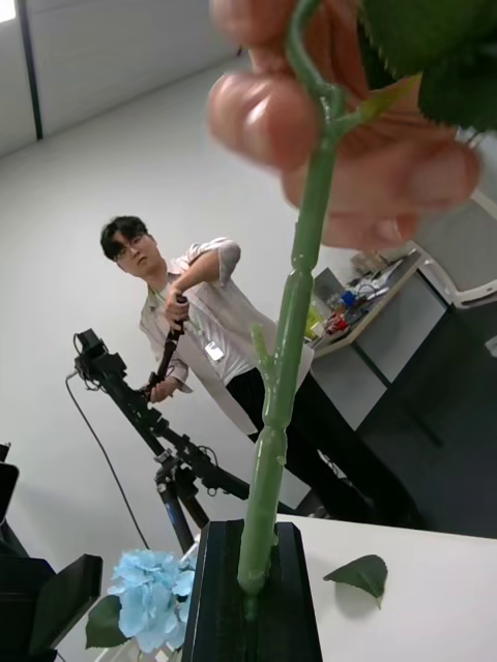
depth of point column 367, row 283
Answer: 2.6 m
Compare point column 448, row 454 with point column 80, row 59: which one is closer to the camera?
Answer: Point column 448, row 454
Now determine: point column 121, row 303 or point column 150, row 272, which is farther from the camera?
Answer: Point column 121, row 303
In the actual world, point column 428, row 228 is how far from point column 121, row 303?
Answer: 1.7 m
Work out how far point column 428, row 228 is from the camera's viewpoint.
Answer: 2.0 m
